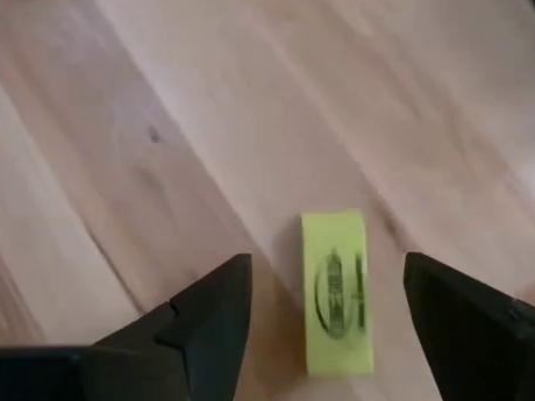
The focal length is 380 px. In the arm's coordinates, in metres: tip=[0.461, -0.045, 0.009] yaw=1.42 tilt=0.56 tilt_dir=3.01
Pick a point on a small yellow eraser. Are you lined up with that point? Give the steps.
Small yellow eraser: pixel (335, 262)
Spot straight below the gripper: (332, 269)
Gap right in the image ≈ 0.001 m
Gap up in the image ≈ 0.003 m
Image right, in the arm's axes = (cos(yaw), sin(yaw)) = (cos(1.42), sin(1.42)) = (0.150, 0.989)
Image up, in the arm's axes = (-sin(yaw), cos(yaw)) = (-0.989, 0.150)
Move = gap right × image right + gap up × image up = 0.001 × (0.150, 0.989) + 0.003 × (-0.989, 0.150) = (-0.003, 0.001) m
Goal = tip + move = (0.461, -0.045) + (-0.003, 0.001) = (0.458, -0.044) m
Length of the move = √((-0.003)² + 0.001²) = 0.003 m
Lined up (within 0.02 m)? 0.003 < 0.02, so yes
